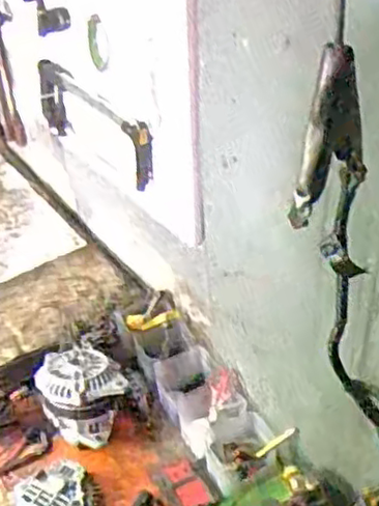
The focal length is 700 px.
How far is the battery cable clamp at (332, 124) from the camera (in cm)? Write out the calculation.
Endpoints: (346, 43), (306, 226)
Physical size ~ 11.2 cm
Size in the image = sqrt((346 - 306)**2 + (226 - 43)**2) = 187 px
Distance from the camera = focal length * physical size / size in the image = 700 * 11.2 / 187 = 41.9 cm
